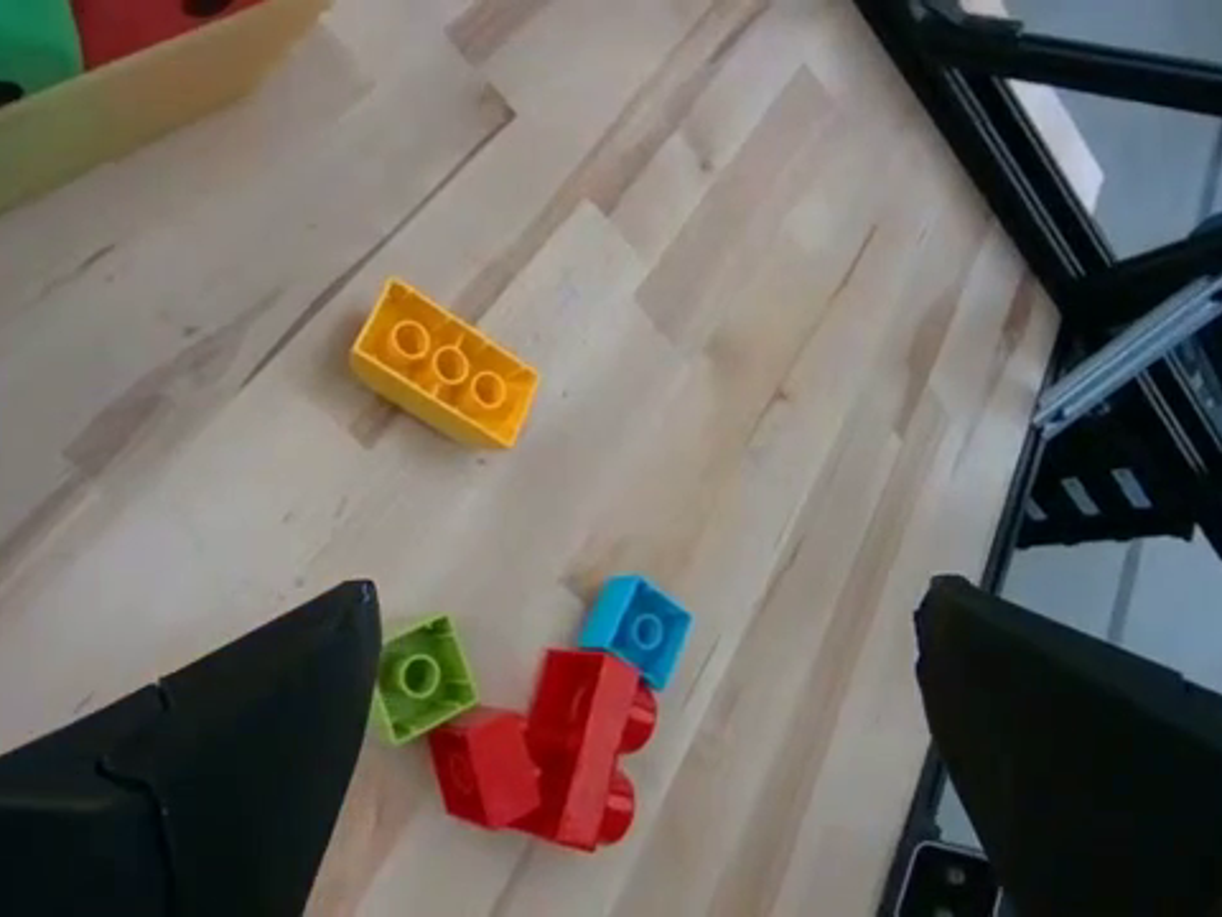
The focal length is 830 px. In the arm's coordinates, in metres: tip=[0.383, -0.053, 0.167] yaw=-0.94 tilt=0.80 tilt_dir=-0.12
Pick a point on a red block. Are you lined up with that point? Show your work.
Red block: at (487, 767)
Where the gripper would land, going straight down: (274, 627)
Error right in the image ≈ 0.059 m
Error up in the image ≈ -0.043 m
Image right, in the arm's axes = (cos(yaw), sin(yaw)) = (cos(-0.94), sin(-0.94)) = (0.590, -0.808)
Image up, in the arm's axes = (-sin(yaw), cos(yaw)) = (0.808, 0.590)
Move = error right × image right + error up × image up = 0.059 × (0.590, -0.808) + (-0.043) × (0.808, 0.590) = (0.000, -0.073) m
Goal = tip + move = (0.383, -0.053) + (0.000, -0.073) = (0.383, -0.126) m
Distance to move = √(0.000² + (-0.073)²) = 0.073 m
Lined up (within 0.02 m)? 0.073 ≥ 0.02, so no
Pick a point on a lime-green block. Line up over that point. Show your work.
Lime-green block: at (423, 676)
Where the gripper would land, going straight down: (274, 627)
Error right in the image ≈ 0.043 m
Error up in the image ≈ -0.016 m
Image right, in the arm's axes = (cos(yaw), sin(yaw)) = (cos(-0.94), sin(-0.94)) = (0.590, -0.808)
Image up, in the arm's axes = (-sin(yaw), cos(yaw)) = (0.808, 0.590)
Move = error right × image right + error up × image up = 0.043 × (0.590, -0.808) + (-0.016) × (0.808, 0.590) = (0.012, -0.044) m
Goal = tip + move = (0.383, -0.053) + (0.012, -0.044) = (0.395, -0.097) m
Distance to move = √(0.012² + (-0.044)²) = 0.046 m
Lined up before moving (within 0.02 m)? 0.046 ≥ 0.02, so no
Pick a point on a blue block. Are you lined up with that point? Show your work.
Blue block: at (640, 625)
Where the gripper would land, going straight down: (274, 627)
Error right in the image ≈ 0.130 m
Error up in the image ≈ 0.000 m
Image right, in the arm's axes = (cos(yaw), sin(yaw)) = (cos(-0.94), sin(-0.94)) = (0.590, -0.808)
Image up, in the arm's axes = (-sin(yaw), cos(yaw)) = (0.808, 0.590)
Move = error right × image right + error up × image up = 0.130 × (0.590, -0.808) + 0.000 × (0.808, 0.590) = (0.077, -0.105) m
Goal = tip + move = (0.383, -0.053) + (0.077, -0.105) = (0.460, -0.158) m
Distance to move = √(0.077² + (-0.105)²) = 0.130 m
Lined up (within 0.02 m)? 0.130 ≥ 0.02, so no
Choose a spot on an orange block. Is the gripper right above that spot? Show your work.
Orange block: at (423, 357)
Where the gripper would land, going straight down: (274, 627)
Error right in the image ≈ 0.039 m
Error up in the image ≈ 0.089 m
Image right, in the arm's axes = (cos(yaw), sin(yaw)) = (cos(-0.94), sin(-0.94)) = (0.590, -0.808)
Image up, in the arm's axes = (-sin(yaw), cos(yaw)) = (0.808, 0.590)
Move = error right × image right + error up × image up = 0.039 × (0.590, -0.808) + 0.089 × (0.808, 0.590) = (0.095, 0.021) m
Goal = tip + move = (0.383, -0.053) + (0.095, 0.021) = (0.478, -0.032) m
Distance to move = √(0.095² + 0.021²) = 0.097 m
Lined up (within 0.02 m)? 0.097 ≥ 0.02, so no
